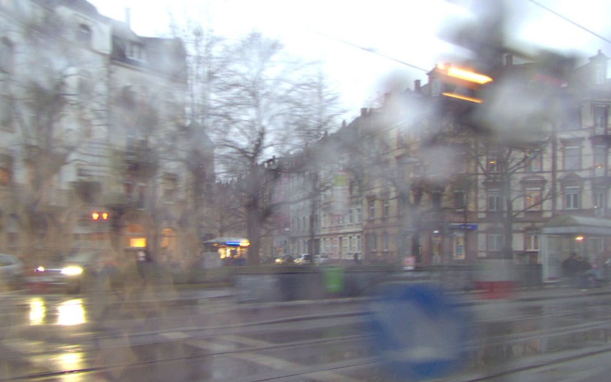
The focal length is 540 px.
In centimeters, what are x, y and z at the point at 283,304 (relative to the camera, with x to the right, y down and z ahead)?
(-15, 70, 342)

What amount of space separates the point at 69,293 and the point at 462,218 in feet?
25.8

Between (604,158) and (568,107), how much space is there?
57.5m

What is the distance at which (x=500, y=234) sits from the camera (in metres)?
3.63

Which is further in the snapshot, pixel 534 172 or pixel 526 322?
pixel 534 172

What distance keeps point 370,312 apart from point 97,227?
740 centimetres

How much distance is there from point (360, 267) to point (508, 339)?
2.97 ft

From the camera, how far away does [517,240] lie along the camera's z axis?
389 centimetres

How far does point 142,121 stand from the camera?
974 centimetres

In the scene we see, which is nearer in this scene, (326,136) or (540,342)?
(540,342)

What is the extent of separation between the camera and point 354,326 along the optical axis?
3.37 m

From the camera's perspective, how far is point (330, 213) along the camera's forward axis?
48.8 feet

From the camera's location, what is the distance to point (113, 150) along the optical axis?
31.6 ft

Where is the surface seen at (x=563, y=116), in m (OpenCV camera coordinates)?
(1.56, -0.42, 3.65)

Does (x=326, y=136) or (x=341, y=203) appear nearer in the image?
(x=341, y=203)

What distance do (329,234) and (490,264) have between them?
37.5 ft

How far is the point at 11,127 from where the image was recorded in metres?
32.0

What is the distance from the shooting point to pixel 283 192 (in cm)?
3646

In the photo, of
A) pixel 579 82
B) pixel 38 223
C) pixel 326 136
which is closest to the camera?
pixel 579 82

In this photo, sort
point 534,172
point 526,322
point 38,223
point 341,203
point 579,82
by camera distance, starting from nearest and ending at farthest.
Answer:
point 526,322, point 579,82, point 341,203, point 38,223, point 534,172

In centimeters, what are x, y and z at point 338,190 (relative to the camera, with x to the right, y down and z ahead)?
(84, 1, 1479)

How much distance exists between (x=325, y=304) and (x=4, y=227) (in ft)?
109

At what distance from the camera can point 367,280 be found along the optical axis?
11.2ft
